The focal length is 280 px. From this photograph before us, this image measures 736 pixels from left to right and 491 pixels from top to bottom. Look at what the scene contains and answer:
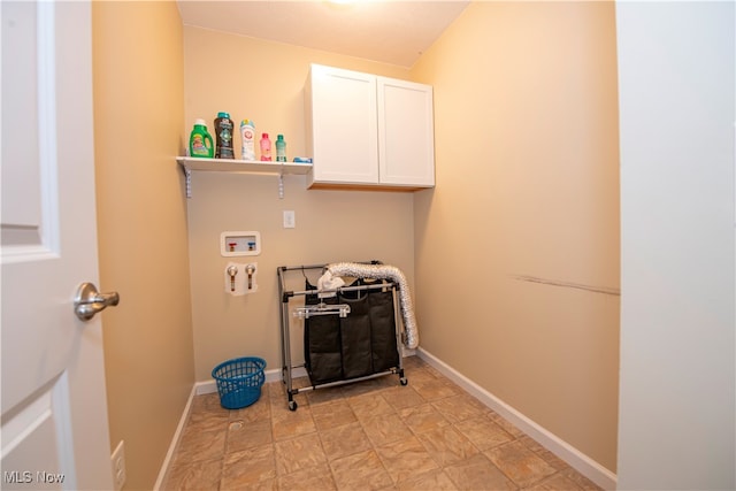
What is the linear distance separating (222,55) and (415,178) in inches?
61.5

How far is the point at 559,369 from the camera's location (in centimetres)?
132

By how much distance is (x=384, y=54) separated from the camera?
7.20 feet

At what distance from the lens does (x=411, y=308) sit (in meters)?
2.01

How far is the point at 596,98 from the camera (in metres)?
1.12

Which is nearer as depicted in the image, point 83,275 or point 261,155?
point 83,275

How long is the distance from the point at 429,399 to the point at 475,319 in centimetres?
59

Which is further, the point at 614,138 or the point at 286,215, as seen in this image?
the point at 286,215

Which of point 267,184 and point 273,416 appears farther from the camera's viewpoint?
point 267,184

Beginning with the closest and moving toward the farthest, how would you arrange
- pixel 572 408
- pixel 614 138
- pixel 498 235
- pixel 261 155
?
pixel 614 138 < pixel 572 408 < pixel 498 235 < pixel 261 155

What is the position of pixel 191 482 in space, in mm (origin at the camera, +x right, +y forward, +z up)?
(-765, 1221, -1027)

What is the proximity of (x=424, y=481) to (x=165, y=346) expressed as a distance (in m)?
1.30

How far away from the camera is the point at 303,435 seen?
1499mm

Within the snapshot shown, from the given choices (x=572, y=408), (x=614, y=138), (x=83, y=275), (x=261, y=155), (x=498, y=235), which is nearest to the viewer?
(x=83, y=275)

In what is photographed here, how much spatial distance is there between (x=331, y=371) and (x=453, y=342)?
87cm

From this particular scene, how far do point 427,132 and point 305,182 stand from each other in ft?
3.18

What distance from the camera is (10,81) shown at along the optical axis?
16.5 inches

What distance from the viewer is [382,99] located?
6.38 feet

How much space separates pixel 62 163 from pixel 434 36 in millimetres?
2242

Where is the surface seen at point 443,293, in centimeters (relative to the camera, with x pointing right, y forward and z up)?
(56, 209, -36)

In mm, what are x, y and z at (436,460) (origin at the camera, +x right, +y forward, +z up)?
(320, 1315, -1004)

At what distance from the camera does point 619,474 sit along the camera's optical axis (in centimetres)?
82

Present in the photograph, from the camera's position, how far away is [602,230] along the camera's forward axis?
3.70 ft
